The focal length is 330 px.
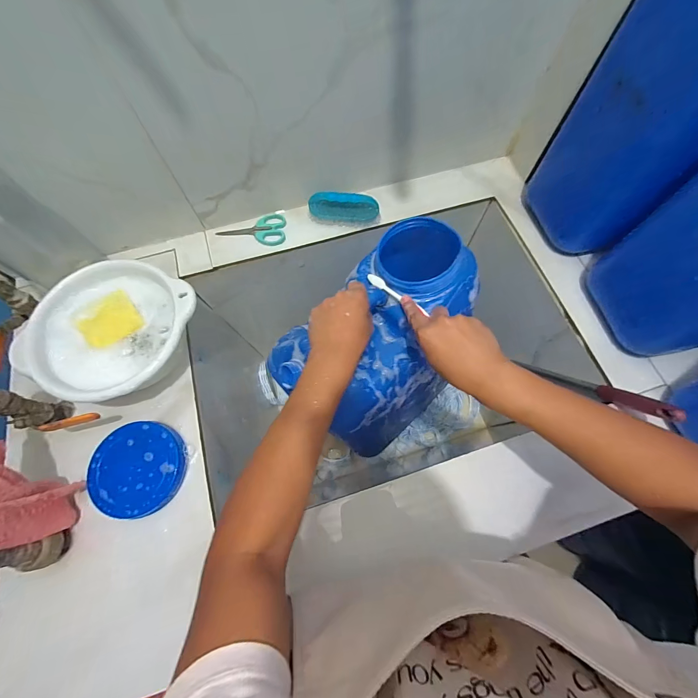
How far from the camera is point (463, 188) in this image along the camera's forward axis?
0.615 meters

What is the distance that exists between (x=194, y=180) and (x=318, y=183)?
0.238 meters

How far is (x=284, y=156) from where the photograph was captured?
60.2 centimetres

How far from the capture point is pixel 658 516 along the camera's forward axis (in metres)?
0.282

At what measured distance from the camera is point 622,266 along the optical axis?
450mm

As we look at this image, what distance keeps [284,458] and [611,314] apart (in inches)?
20.09

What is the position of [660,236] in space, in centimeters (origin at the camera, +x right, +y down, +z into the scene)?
(37.5, -13.5, 39.5)

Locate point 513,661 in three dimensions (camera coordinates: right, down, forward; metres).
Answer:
(0.103, 0.195, 0.204)

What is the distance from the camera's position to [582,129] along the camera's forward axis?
1.471ft

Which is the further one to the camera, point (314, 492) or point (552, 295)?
point (314, 492)

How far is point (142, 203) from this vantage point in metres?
0.532

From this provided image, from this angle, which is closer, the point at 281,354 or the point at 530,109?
the point at 281,354

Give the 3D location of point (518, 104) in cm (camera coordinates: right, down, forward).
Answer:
(28.9, -41.7, 55.8)

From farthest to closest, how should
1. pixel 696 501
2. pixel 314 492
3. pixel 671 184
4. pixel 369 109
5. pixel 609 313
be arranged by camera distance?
pixel 314 492 → pixel 369 109 → pixel 609 313 → pixel 671 184 → pixel 696 501

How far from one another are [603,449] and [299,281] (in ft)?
1.747

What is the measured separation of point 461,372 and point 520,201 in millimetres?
437

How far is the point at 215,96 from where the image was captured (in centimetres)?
41.1

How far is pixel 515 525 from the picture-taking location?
0.422m

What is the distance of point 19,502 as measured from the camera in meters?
0.347

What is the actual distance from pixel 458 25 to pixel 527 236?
321mm

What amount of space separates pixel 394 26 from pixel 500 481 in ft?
1.948

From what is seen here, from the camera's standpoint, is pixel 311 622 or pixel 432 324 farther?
pixel 432 324

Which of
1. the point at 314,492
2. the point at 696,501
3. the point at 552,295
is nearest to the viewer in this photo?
the point at 696,501
